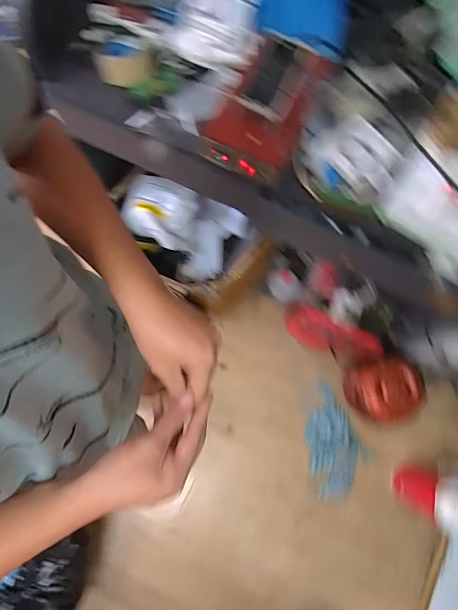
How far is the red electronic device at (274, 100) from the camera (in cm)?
70.3
